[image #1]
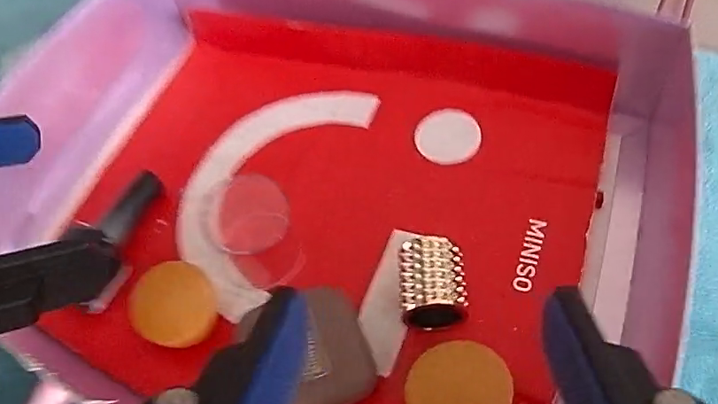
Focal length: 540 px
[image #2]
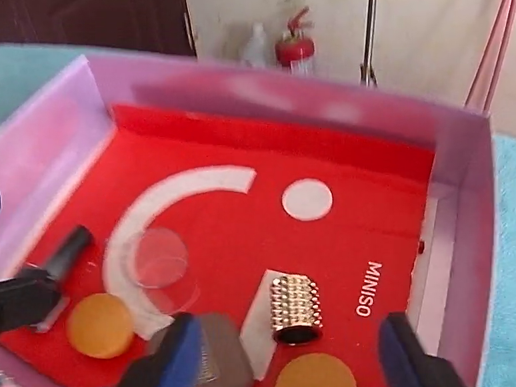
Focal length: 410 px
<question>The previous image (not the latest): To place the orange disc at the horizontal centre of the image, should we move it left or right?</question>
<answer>Right</answer>
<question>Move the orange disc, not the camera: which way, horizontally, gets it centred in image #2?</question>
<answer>Right</answer>
